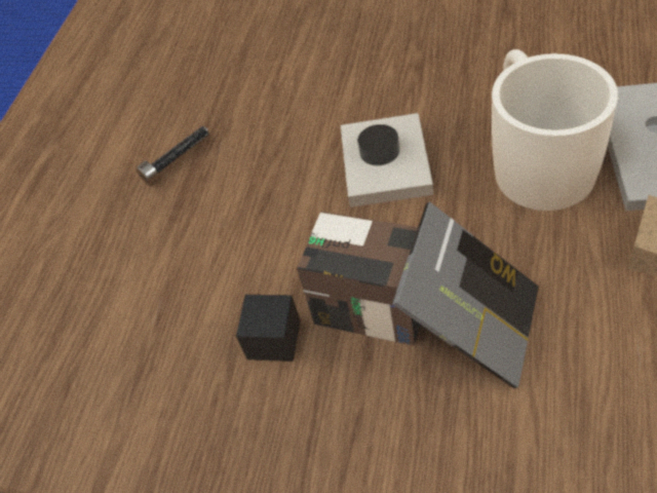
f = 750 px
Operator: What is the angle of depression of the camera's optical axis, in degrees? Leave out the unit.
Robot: 51
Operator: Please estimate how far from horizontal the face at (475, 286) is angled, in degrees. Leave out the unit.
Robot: 44
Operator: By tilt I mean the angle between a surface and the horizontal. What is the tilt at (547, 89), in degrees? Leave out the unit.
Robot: 89
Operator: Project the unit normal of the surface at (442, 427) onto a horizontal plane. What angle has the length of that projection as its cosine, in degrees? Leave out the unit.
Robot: 90
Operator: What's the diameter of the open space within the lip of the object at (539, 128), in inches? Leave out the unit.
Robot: 3
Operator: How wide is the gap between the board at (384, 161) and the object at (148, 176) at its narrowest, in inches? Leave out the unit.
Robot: 4
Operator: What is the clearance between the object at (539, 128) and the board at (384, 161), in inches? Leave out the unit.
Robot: 2
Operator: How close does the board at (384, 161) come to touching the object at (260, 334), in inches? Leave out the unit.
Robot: 4
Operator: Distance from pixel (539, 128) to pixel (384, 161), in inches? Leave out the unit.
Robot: 5
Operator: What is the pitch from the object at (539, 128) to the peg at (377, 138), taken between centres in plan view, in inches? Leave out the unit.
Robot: 5
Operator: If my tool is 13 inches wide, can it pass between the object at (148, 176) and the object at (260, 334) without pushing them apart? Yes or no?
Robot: No.
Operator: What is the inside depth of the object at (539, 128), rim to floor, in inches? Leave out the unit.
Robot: 3
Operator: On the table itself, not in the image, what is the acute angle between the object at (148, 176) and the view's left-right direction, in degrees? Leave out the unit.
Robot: 45
